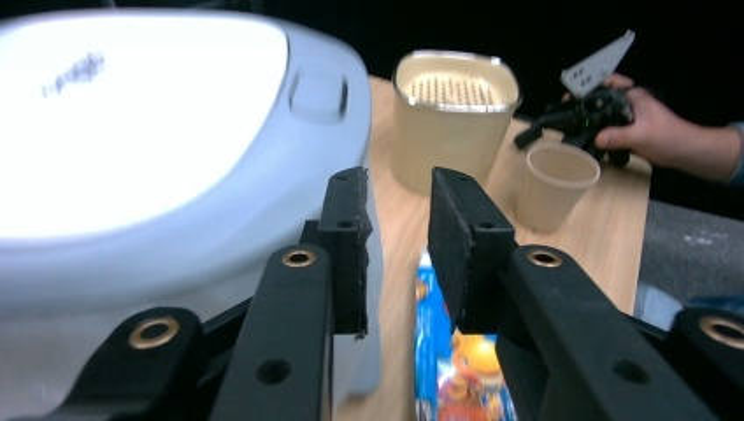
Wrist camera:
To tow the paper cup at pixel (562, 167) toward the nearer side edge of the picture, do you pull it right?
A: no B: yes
B
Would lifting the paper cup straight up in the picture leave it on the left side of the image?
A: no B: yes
A
